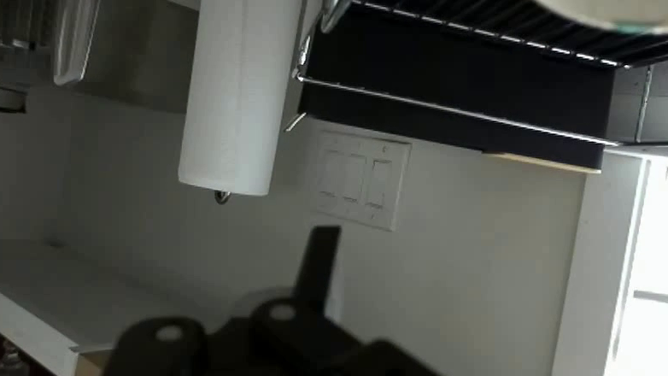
Question: Distance of point (661, 127) relative to the paper towel roll located at (240, 78)? Round it. Answer in a sentence.
Answer: I get 19 in.

Question: Check if point (289, 156) is closer to camera than point (145, 291). Reply YES or NO.
Answer: YES.

Question: Is it the case that point (401, 303) lies farther from the camera than point (290, 345)? Reply YES or NO.
Answer: YES.

Question: Work out how far the paper towel roll located at (240, 78) is from the camera's viewpoint. Round it. Tell me briefly.
Answer: 30 in from the camera.

Question: Where along the depth axis is point (125, 285), counting from the camera? Round it. Tell me briefly.
Answer: 45 in.

Question: Point (661, 127) or point (287, 266), which one's closer? Tell me briefly.
Answer: Looks like point (661, 127).

Question: I want to know how far point (401, 303) is from point (289, 156). Round it. Answer in a sentence.
Answer: It comes to 12 in.

